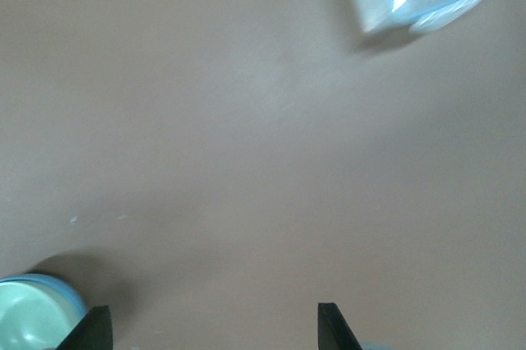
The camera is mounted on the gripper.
<question>How much more forward travel do the fingers need to be level with the blue bowl located at [61, 287]? Reply in plain English.</question>
<answer>The blue bowl located at [61, 287]: 24 centimetres.</answer>
<question>Is the green bowl located at [7, 326] positioned to the left or right of the gripper in this frame? Reply in plain English.</question>
<answer>The answer is left.</answer>
<question>Find the left/right offset of the blue bowl located at [61, 287] relative to the tips of the gripper. Reply in plain English.</question>
<answer>19 centimetres left, approximately.</answer>
<question>How far ahead along the tool axis is the green bowl located at [7, 326] from the TCP? Reply in plain English.</question>
<answer>22 centimetres in the pointing direction.</answer>
<question>Is the green bowl located at [7, 326] higher or lower than the gripper's aim point in the wrist camera, and by what distance? Reply in plain English.</question>
<answer>Go 13 centimetres down.</answer>
